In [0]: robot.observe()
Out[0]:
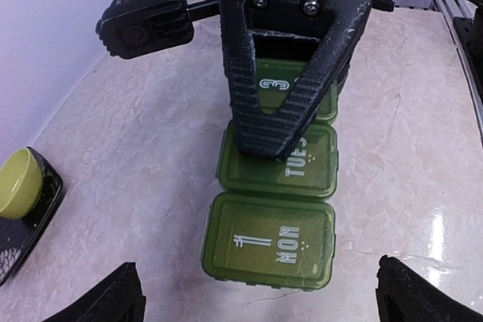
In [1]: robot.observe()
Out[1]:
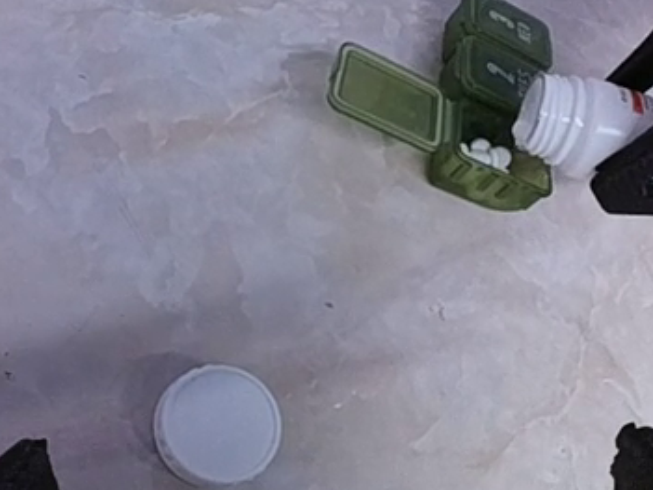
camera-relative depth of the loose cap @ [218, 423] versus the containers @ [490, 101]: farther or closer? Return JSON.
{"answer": "closer"}
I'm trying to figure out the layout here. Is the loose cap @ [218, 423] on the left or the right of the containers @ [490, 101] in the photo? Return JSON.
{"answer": "left"}
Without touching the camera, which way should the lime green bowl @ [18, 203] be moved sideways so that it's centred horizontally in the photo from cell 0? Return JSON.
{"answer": "right"}
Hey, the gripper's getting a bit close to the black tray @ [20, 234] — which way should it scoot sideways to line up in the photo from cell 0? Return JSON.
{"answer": "left"}
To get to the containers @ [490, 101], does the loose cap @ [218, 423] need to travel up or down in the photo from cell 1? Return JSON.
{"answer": "up"}
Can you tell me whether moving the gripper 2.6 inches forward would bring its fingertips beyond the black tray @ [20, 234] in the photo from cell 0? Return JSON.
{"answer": false}
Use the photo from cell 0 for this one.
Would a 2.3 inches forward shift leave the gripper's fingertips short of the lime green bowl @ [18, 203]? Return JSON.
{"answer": true}
